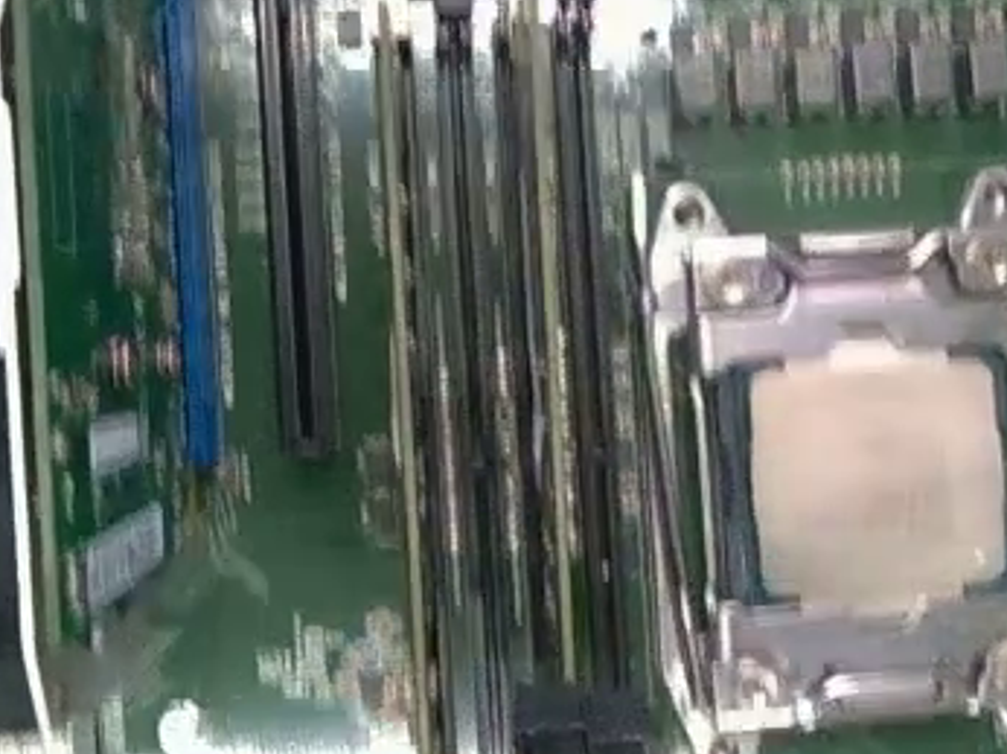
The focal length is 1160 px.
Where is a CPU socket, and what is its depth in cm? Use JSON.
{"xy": [874, 540], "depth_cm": 19.6}
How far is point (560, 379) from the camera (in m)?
0.200
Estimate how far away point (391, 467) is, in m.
0.200
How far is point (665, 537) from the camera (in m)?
0.199
